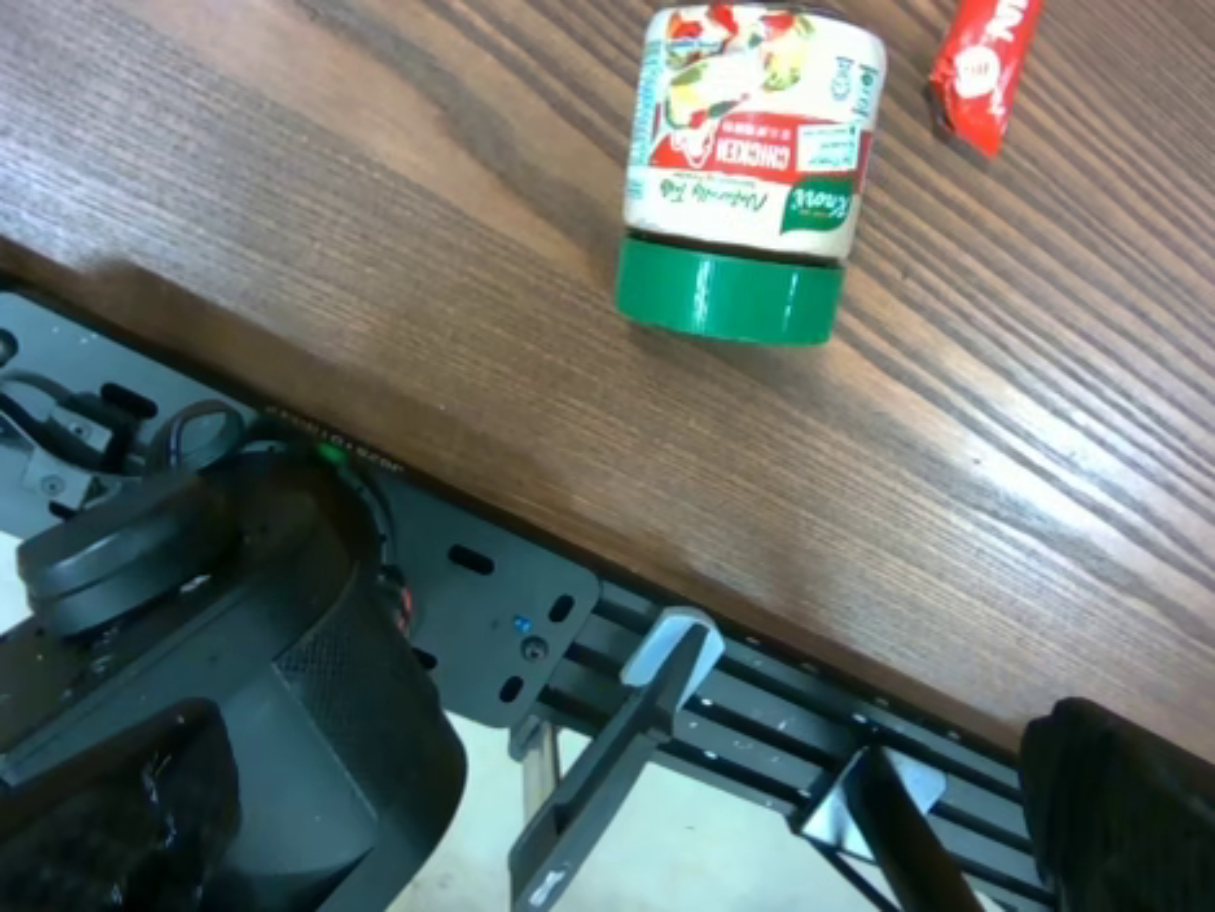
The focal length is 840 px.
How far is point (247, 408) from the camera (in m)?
0.25
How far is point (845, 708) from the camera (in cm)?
32.8
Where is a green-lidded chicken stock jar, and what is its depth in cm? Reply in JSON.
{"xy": [762, 71], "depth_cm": 20.7}
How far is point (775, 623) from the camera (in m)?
0.33
